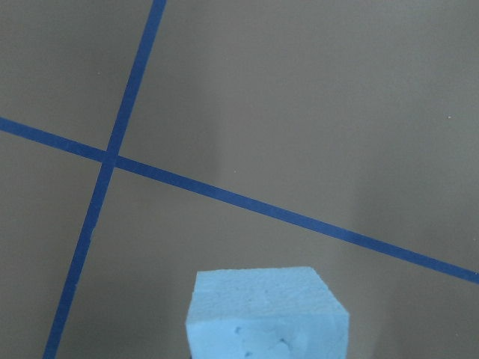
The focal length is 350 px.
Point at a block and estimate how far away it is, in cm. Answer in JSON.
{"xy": [265, 313], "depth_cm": 9.2}
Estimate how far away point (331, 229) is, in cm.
31.0
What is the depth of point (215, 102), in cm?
29.0
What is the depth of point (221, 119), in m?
0.292
